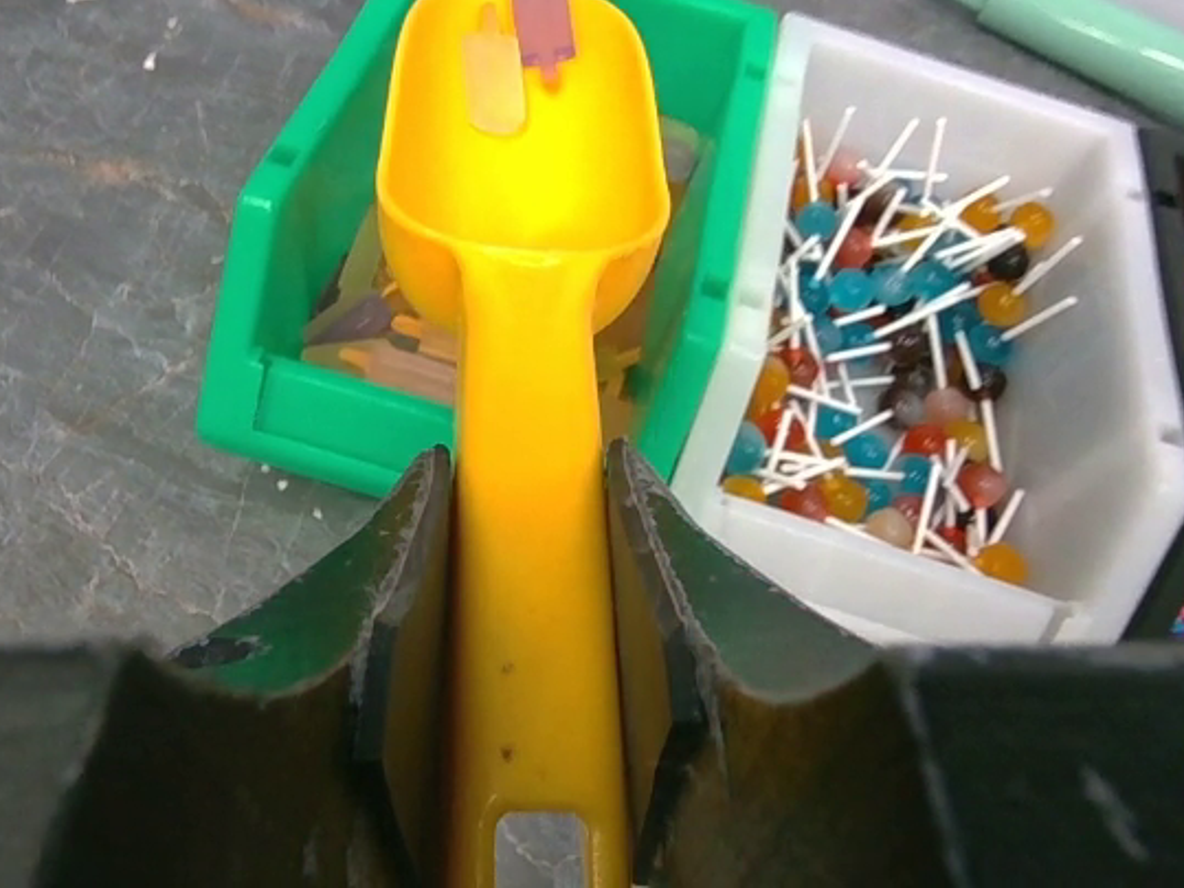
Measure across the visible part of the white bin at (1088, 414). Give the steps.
Physical span ≈ 11.9 cm
Edge pixels: (733, 303), (1182, 410)
Span in pixels = sqrt((1182 - 733)^2 + (410 - 303)^2) = 462 px
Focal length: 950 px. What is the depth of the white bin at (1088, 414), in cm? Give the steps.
Depth = focal length * physical span / span in pixels = 950 * 11.9 / 462 = 24.5 cm
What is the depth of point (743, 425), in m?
0.273
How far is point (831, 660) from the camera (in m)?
0.072
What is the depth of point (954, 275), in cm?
32.0
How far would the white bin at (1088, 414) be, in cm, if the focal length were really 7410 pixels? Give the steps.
Depth = focal length * physical span / span in pixels = 7410 * 11.9 / 462 = 190.9 cm
